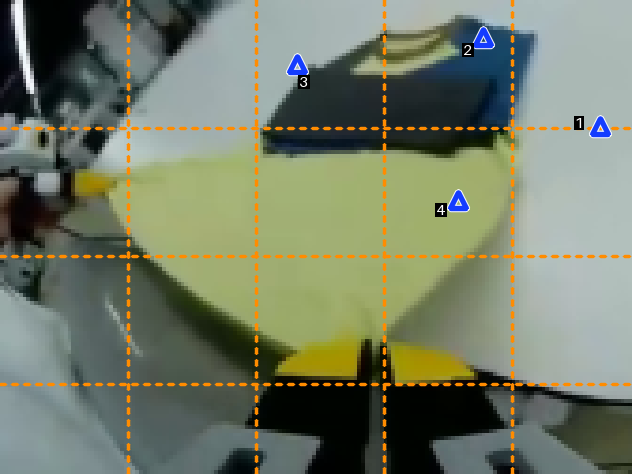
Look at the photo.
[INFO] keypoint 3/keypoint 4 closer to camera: keypoint 4
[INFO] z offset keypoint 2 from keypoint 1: 11.6 cm
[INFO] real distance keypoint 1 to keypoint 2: 18.3 cm
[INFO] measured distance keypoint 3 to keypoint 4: 47.7 cm
